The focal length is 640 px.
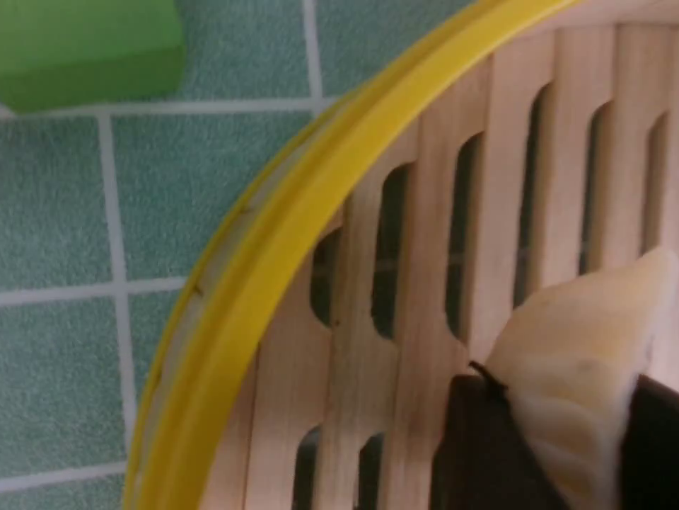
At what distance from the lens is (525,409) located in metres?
0.111

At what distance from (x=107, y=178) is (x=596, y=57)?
4.23 inches

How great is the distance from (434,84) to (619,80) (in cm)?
7.1

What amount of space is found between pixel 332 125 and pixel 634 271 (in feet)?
0.206

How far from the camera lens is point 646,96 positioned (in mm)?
144

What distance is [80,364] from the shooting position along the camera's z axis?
0.439 feet

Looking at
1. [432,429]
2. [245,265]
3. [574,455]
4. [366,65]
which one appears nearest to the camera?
[245,265]

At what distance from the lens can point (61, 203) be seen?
0.438 ft

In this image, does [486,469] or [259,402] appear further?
[259,402]

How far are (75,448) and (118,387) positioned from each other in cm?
1.5

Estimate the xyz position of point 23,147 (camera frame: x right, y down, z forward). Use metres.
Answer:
(-0.066, -0.023, 0.131)

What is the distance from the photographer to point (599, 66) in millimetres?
140

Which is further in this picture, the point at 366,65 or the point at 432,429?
the point at 366,65

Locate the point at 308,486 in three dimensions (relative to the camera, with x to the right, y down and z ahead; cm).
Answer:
(-0.6, 4.4, 12.2)

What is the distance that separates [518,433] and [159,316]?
0.261 feet

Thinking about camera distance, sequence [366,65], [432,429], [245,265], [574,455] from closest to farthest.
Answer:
[245,265] → [574,455] → [432,429] → [366,65]

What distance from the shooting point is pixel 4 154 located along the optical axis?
0.130 meters

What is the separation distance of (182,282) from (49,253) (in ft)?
0.092

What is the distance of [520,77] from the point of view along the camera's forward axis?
135 millimetres

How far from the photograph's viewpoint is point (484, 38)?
3.66 inches

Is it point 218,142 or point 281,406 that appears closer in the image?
point 281,406

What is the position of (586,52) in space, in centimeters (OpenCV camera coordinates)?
(5.2, -4.3, 13.9)

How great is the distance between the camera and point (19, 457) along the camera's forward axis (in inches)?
5.12
